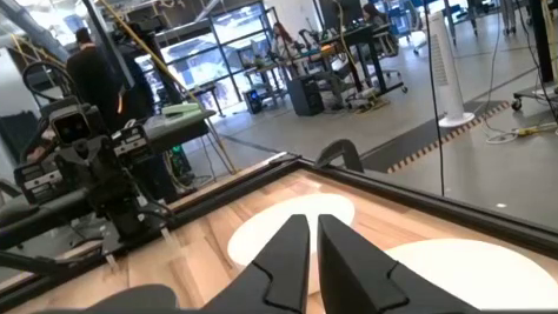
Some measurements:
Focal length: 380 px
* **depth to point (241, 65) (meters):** 5.35
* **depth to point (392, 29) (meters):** 4.99
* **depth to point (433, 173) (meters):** 2.50
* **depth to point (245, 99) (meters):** 5.41
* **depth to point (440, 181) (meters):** 2.37
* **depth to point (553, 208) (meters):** 1.78
